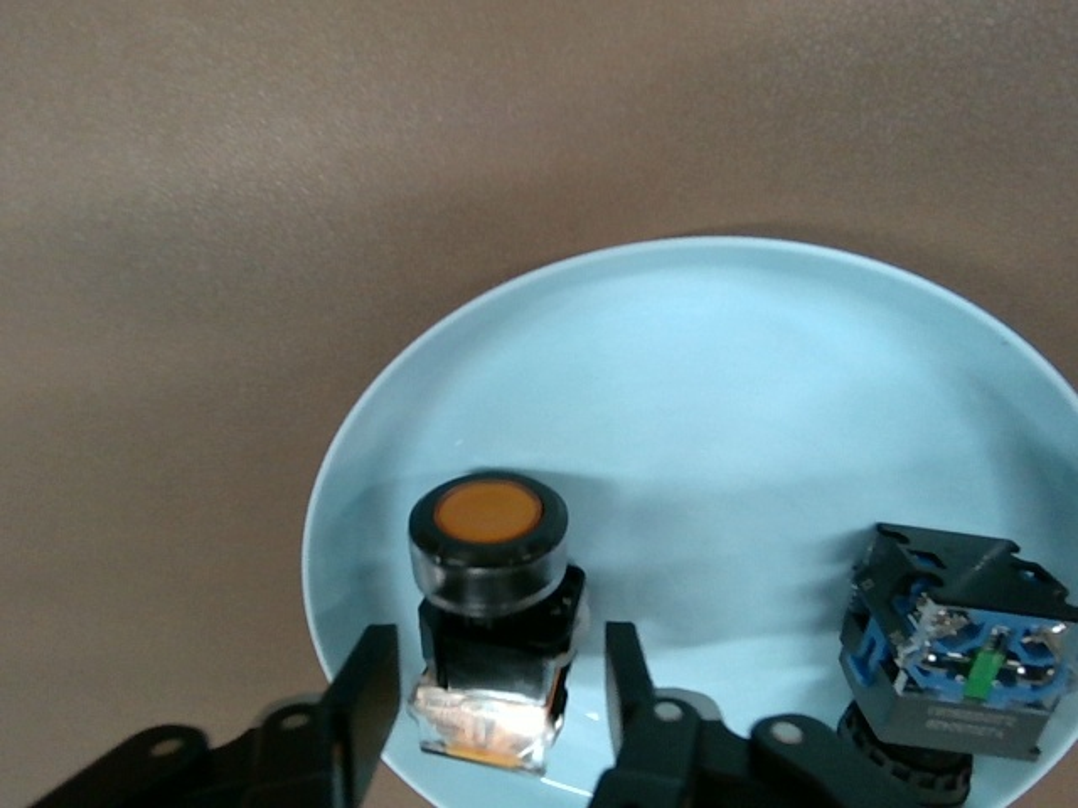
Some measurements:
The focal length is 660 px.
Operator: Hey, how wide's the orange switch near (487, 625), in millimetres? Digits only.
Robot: 37
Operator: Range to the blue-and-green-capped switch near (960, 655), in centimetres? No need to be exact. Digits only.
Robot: 13
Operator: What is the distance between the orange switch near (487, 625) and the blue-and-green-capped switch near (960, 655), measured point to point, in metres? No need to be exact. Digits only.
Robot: 0.10
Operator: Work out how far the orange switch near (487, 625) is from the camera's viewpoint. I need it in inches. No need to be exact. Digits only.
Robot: 6
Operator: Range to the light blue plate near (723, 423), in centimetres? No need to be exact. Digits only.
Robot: 15
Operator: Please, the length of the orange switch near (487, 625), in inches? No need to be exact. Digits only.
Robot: 3
